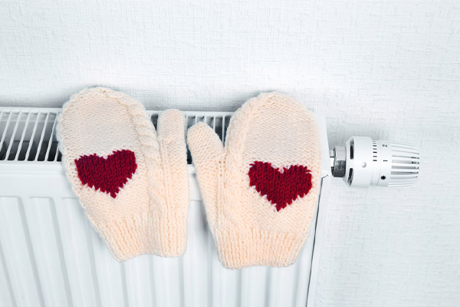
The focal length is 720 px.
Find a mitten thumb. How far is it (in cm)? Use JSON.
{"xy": [206, 164], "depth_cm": 82.5}
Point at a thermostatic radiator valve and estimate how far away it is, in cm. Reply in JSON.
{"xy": [376, 163], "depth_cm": 87.8}
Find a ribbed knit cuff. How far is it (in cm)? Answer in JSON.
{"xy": [257, 247], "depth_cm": 85.2}
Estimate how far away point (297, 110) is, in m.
0.87
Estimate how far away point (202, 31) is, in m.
0.88
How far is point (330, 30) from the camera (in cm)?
87.9
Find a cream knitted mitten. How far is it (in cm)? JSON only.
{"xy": [259, 180], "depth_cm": 82.0}
